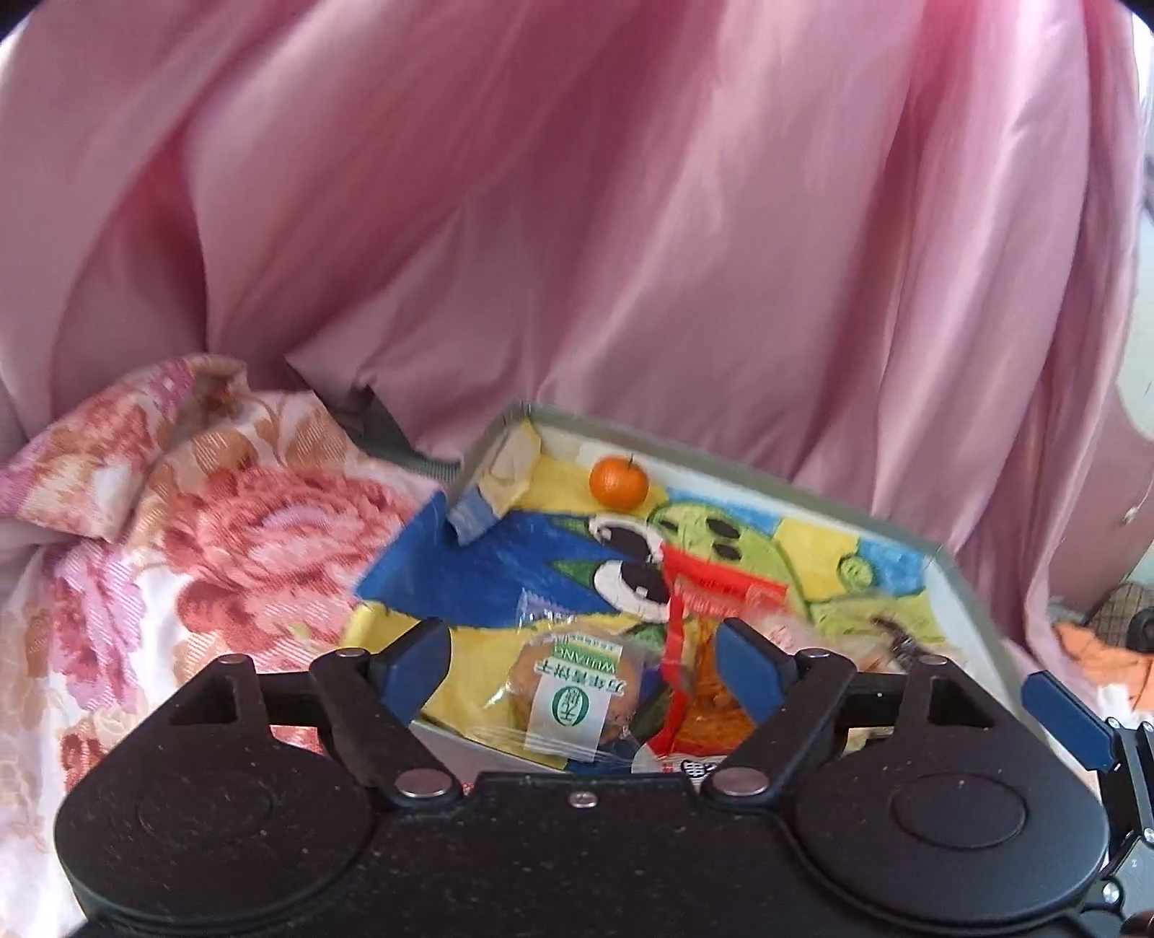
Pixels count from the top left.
Q: The small orange fruit width? Report lengths in cm. Format: JSON
A: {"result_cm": 4}
Q: Say the depth of the floral bedspread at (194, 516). Report lengths in cm. Format: JSON
A: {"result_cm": 22}
